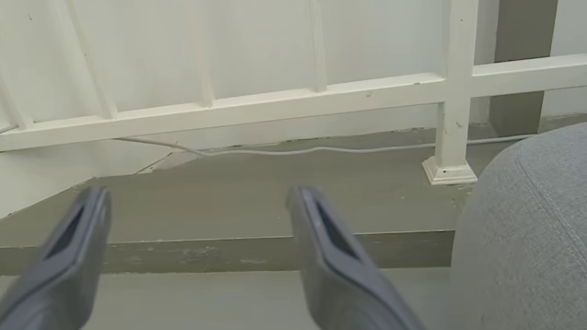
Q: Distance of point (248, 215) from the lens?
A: 80.1 cm
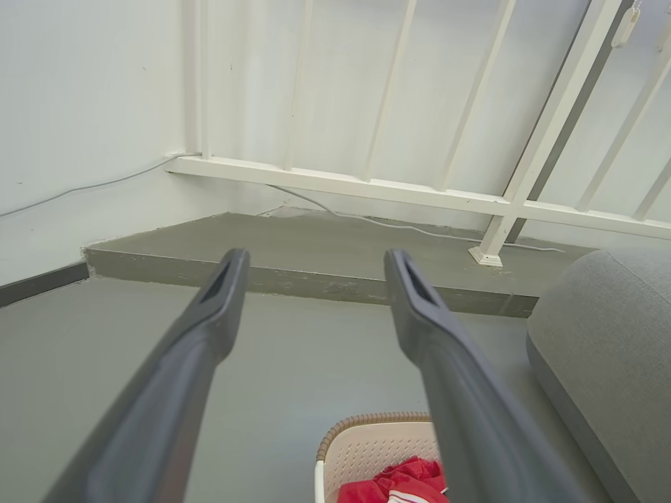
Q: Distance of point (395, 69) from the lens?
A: 69.1 cm
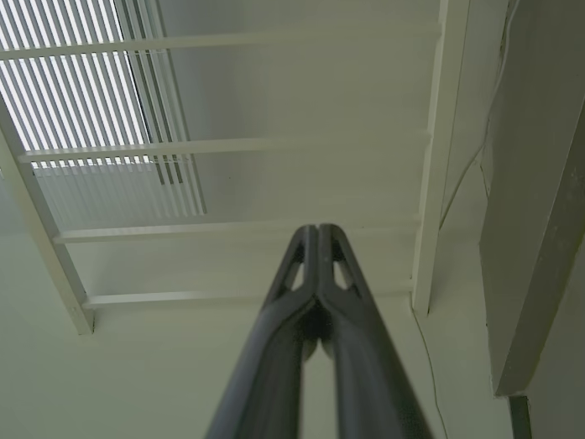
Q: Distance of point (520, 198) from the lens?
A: 79.4 cm
